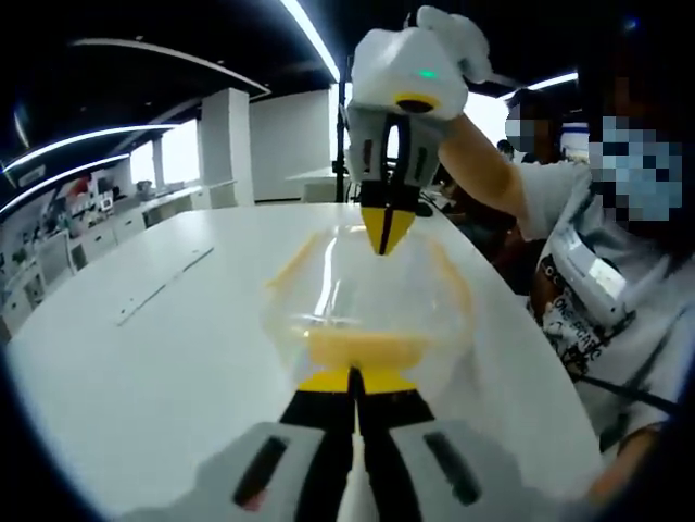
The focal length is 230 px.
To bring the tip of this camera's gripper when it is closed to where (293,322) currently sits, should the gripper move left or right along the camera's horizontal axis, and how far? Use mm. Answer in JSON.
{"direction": "left", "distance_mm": 60}

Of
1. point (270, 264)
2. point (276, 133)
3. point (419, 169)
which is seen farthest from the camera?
point (276, 133)

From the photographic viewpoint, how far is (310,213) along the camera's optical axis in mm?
690

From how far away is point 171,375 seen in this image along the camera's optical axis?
0.491ft

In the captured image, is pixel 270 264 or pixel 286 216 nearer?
pixel 270 264

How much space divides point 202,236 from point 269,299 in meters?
0.424

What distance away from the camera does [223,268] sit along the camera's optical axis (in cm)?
36.2

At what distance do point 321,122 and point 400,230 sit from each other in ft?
15.295

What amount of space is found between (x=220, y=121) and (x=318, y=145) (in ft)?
6.612

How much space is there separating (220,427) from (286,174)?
4.856 m

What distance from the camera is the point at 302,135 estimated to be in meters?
4.071

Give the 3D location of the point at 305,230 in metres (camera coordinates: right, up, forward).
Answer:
(-0.111, 0.072, 0.541)

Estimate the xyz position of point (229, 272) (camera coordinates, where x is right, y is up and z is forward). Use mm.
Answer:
(-205, -21, 347)

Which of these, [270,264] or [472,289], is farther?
[270,264]

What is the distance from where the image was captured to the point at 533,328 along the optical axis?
19.9cm

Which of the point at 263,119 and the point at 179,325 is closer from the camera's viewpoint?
the point at 179,325

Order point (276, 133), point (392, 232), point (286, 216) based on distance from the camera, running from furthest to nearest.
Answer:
point (276, 133) → point (286, 216) → point (392, 232)

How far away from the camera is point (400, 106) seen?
127 millimetres

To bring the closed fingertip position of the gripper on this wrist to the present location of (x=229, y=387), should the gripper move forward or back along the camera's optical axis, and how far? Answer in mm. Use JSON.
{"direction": "forward", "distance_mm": 30}

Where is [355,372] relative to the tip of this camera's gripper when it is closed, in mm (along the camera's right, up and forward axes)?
(4, -4, -22)

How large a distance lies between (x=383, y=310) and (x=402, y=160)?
155 mm

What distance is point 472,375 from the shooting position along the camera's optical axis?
16.2 centimetres

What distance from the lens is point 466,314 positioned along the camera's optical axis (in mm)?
238

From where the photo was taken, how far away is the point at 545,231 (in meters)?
0.283

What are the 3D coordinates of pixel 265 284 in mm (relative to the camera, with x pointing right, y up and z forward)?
(-124, -35, 313)

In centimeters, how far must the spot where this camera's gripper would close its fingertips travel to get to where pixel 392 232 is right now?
11.0

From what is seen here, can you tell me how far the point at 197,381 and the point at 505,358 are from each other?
0.963 ft
